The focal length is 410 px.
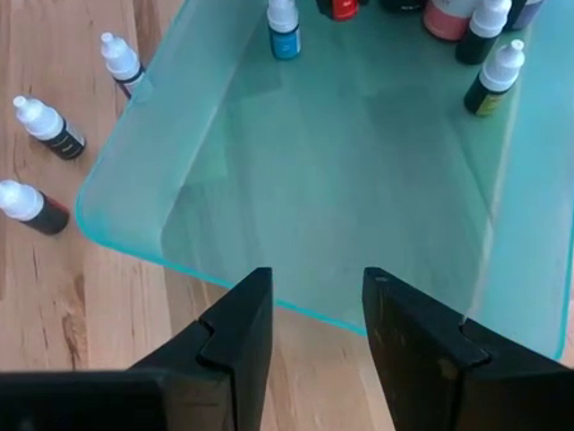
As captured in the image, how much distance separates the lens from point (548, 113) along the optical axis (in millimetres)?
241

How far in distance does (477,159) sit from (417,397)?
19.3cm

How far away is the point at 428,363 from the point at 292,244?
158 millimetres

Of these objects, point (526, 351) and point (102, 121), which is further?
point (102, 121)

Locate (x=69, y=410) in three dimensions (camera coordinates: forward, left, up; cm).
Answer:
(3.6, 1.9, -1.7)

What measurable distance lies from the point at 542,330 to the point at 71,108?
0.297 meters

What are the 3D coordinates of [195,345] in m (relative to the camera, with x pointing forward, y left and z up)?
(0.066, 0.015, -0.021)

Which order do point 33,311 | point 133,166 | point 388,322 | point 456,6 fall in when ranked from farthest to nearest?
point 456,6 → point 33,311 → point 133,166 → point 388,322

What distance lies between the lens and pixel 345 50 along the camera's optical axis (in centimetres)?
26.4

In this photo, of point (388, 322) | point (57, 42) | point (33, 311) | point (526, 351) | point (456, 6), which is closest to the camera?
point (526, 351)

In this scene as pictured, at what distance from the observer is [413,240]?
22.1 cm

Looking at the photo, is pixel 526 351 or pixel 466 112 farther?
pixel 466 112

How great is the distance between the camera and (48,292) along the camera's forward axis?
8.77 inches

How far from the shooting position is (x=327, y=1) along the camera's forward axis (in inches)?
8.75

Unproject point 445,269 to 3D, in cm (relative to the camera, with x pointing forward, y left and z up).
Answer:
(21.5, -8.2, -2.8)

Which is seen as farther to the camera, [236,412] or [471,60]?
[471,60]

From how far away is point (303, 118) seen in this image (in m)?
0.249

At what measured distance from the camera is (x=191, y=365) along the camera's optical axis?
59mm

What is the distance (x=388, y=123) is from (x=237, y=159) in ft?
0.301

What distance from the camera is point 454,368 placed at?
6.1cm

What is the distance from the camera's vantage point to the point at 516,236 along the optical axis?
21.9cm

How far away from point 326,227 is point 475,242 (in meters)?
0.079
